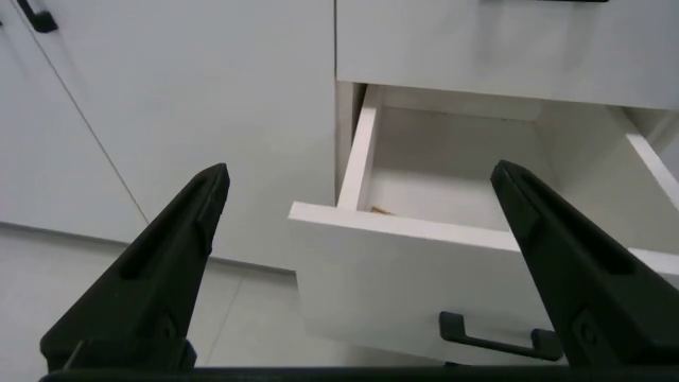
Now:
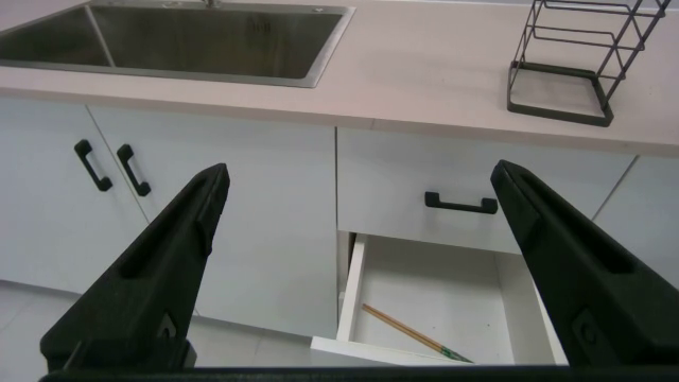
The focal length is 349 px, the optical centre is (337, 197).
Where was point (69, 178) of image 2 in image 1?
out of view
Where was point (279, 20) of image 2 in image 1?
out of view
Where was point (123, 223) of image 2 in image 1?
[38, 97]
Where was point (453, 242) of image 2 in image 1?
[513, 86]
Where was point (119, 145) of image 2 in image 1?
out of view
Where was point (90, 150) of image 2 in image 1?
out of view
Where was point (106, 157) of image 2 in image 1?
out of view
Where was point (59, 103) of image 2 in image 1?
out of view
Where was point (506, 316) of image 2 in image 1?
hidden
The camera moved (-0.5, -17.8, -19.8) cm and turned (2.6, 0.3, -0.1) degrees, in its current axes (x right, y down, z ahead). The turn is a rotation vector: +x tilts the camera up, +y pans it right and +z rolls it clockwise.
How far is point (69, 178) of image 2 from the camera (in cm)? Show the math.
Same point in image 1: out of view, so can't triangulate
Depth ≈ 64.8 cm
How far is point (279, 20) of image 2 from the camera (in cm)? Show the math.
Same point in image 1: out of view, so can't triangulate
Depth ≈ 80.8 cm
